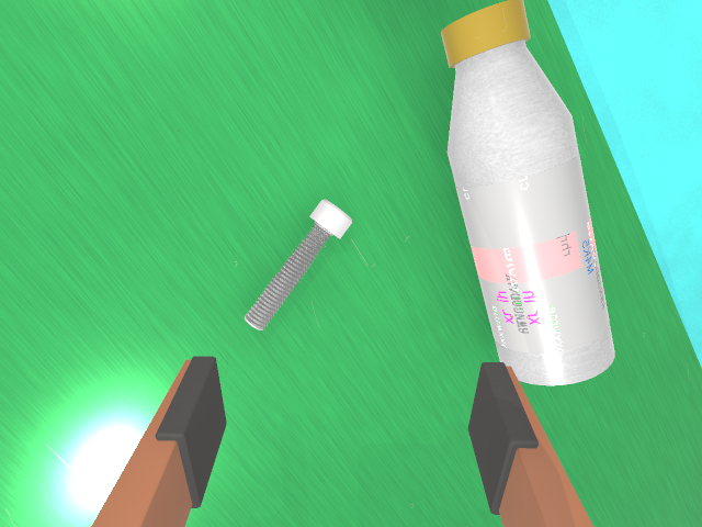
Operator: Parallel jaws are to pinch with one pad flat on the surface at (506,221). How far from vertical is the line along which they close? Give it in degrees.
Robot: 46 deg
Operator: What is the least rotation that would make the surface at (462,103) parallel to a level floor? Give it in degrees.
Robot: 79 deg
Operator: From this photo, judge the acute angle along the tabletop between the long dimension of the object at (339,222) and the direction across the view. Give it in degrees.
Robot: 52 deg
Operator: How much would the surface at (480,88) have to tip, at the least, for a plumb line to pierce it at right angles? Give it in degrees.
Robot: 52 deg
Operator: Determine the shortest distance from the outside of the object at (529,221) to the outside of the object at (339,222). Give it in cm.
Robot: 4.4cm
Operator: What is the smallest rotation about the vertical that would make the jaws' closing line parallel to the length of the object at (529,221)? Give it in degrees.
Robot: 71 deg
